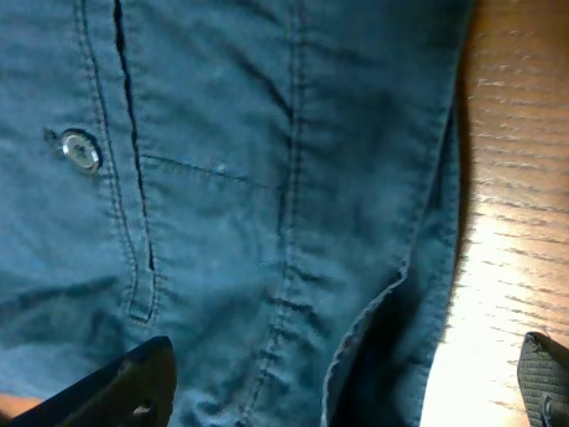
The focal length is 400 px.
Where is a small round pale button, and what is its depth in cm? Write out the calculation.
Location: (79, 149)
Edges: (64, 133), (98, 167)
Apparent size = sqrt((98 - 64)^2 + (167 - 133)^2) = 48 px
Real size: about 1.9 cm
Distance = focal length * real size / apparent size = 400 * 1.9 / 48 = 15.8 cm
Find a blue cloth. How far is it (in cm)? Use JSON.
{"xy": [250, 239], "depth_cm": 14.5}
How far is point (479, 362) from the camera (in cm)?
14.9
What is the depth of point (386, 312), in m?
0.147
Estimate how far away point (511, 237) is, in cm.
12.9
